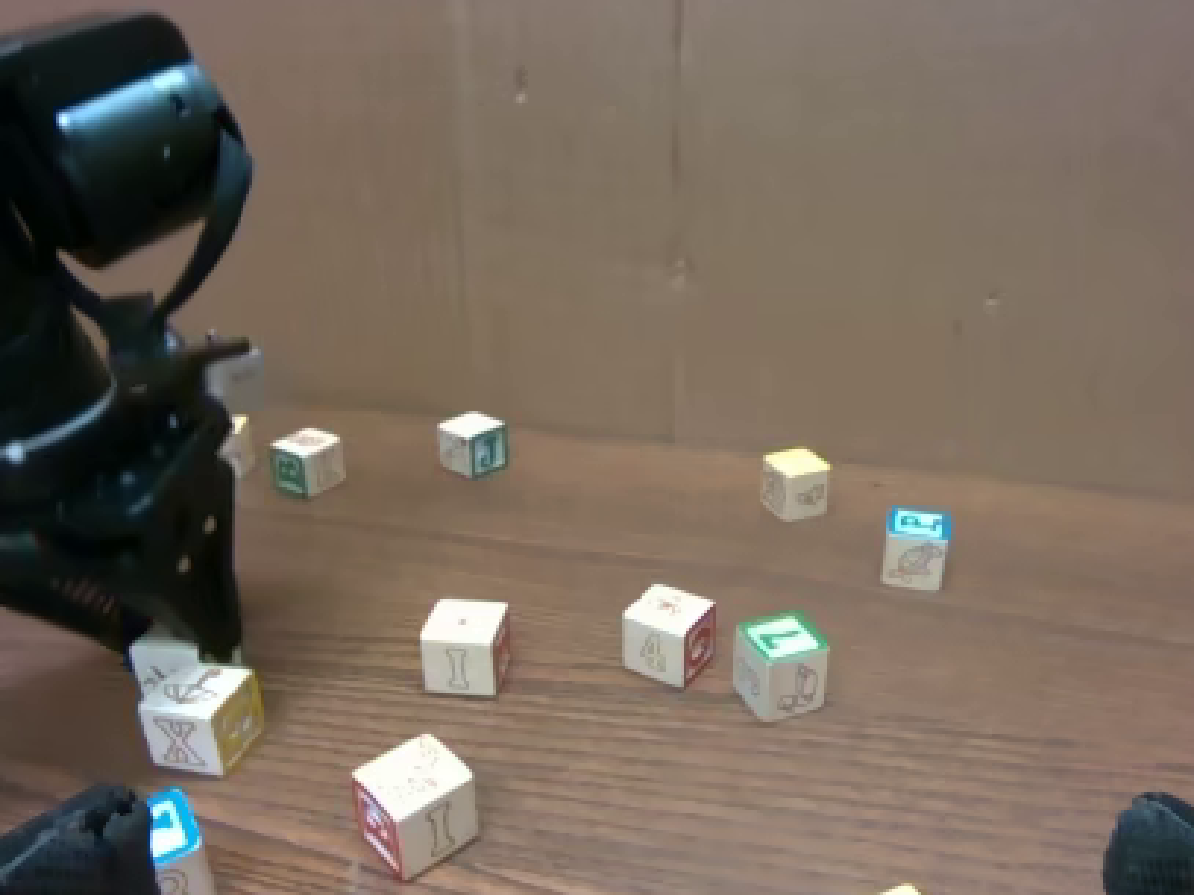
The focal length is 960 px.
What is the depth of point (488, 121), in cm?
59.1
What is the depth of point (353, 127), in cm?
61.9
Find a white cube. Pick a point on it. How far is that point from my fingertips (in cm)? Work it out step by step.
Where the fingertips would meet: at (652, 838), depth ≈ 9.5 cm
White cube: at (418, 805), depth ≈ 30.7 cm
Ahead = object depth − fingertip depth = 30.7 − 9.5 = 21.2 cm
Right of the fingertips ≈ -7.6 cm
Down from the fingertips ≈ 6.7 cm
Total distance = √(ahead² + right² + down²) = √(21.2² + (-7.6)² + 6.7²) = 23.5 cm
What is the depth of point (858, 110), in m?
0.53
